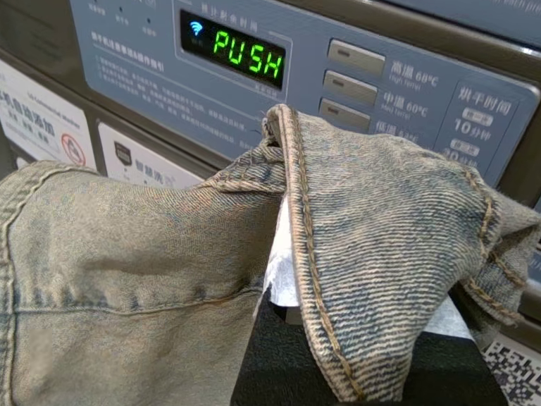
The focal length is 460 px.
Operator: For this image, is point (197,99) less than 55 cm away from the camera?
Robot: Yes
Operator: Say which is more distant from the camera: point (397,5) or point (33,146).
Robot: point (33,146)
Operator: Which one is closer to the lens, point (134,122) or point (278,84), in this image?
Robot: point (278,84)
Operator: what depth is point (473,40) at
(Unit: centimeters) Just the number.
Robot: 17.4
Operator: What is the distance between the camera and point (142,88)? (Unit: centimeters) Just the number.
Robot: 29.3
